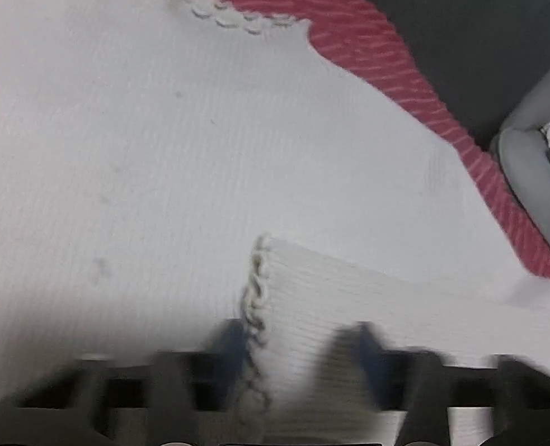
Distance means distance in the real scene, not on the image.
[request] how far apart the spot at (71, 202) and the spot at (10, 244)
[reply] Best guess: 3.2 centimeters.
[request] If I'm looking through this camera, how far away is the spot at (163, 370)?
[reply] It's roughly 9.2 centimeters from the lens.
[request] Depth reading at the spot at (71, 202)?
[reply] I'd estimate 15.8 centimeters.
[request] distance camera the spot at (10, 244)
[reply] About 13.8 centimeters.
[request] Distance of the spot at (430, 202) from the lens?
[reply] 25.8 centimeters, roughly.
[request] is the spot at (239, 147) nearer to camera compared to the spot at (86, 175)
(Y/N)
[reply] N
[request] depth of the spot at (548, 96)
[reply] Maybe 64.6 centimeters.
